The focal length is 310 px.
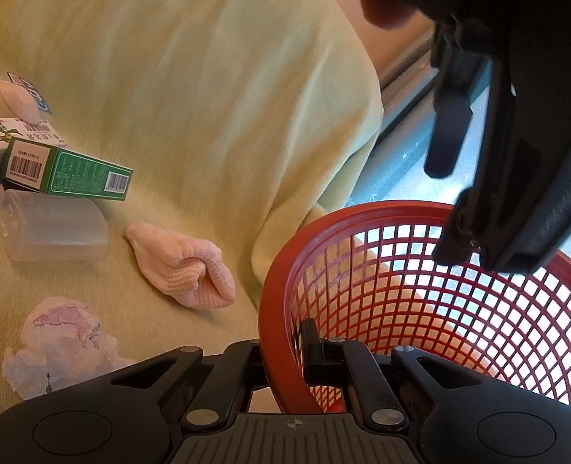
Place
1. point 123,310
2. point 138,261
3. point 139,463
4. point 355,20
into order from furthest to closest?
point 355,20, point 138,261, point 123,310, point 139,463

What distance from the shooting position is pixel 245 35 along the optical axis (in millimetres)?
371

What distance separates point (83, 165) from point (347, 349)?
236mm

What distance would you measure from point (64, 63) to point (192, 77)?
0.574 ft

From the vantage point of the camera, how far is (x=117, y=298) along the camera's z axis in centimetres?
23.1

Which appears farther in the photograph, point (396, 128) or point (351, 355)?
point (396, 128)

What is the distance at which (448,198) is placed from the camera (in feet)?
2.003

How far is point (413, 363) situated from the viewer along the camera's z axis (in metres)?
0.070

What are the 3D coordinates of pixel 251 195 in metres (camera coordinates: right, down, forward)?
(-0.054, -0.056, 0.502)

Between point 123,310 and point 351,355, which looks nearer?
point 351,355

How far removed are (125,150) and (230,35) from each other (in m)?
0.206

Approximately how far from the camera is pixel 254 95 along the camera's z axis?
1.379 ft

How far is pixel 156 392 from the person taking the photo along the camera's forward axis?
0.061 m

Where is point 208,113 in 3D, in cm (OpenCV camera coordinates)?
(-10.5, -16.1, 41.0)

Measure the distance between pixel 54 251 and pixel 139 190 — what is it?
0.239 meters

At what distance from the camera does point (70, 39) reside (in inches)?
10.88

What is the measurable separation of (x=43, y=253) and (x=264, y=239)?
0.387 meters

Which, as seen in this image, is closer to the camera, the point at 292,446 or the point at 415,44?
the point at 292,446

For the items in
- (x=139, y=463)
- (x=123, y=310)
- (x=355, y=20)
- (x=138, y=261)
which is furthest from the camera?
(x=355, y=20)

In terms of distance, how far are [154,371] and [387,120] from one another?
0.812 m

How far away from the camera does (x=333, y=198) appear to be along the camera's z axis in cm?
57.4

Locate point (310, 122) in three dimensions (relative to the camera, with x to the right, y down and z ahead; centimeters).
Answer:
(3.7, -16.8, 47.8)

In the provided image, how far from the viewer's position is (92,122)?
34.4cm
